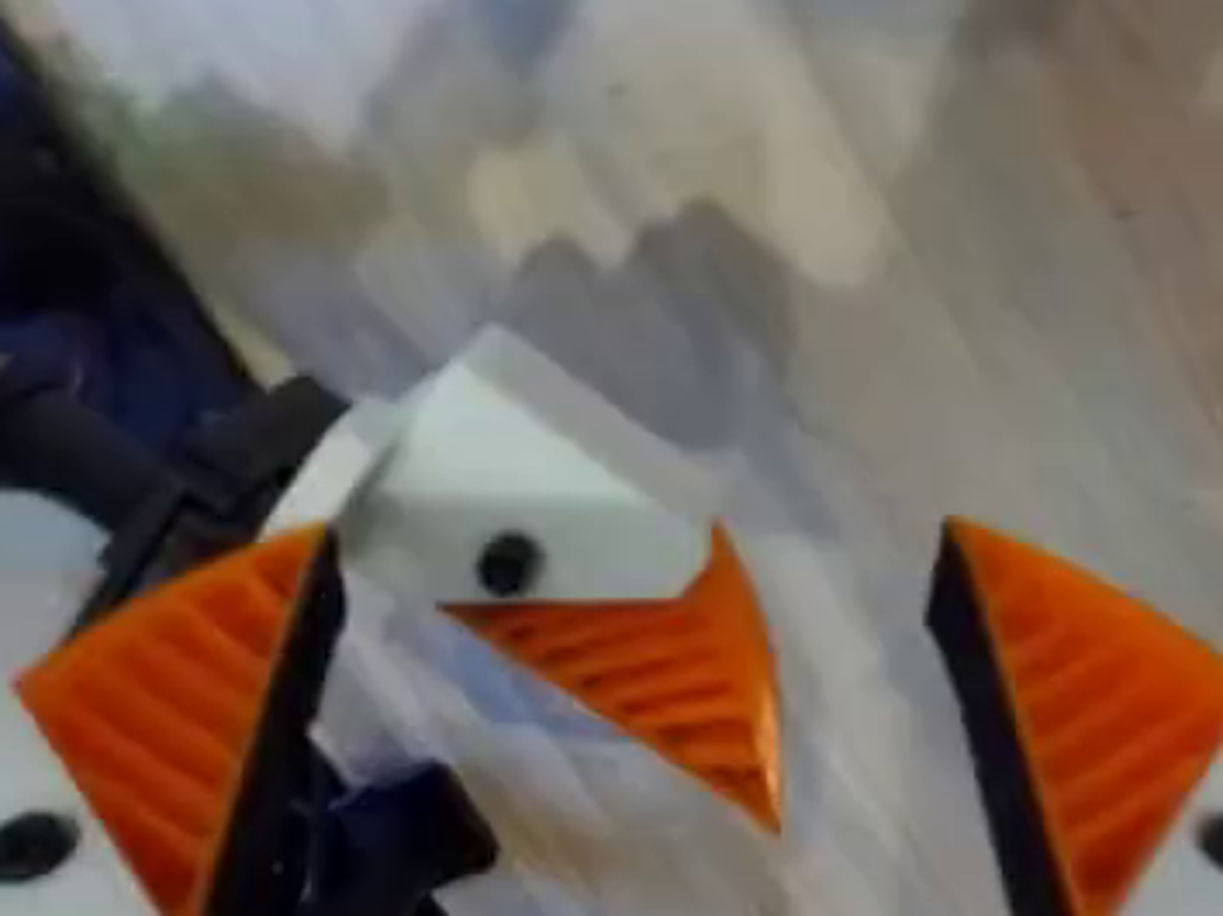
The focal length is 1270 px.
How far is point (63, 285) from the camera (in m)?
0.38
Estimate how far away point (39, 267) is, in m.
0.37
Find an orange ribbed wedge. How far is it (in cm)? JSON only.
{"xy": [665, 665], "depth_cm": 21.6}
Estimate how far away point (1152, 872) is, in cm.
11.2
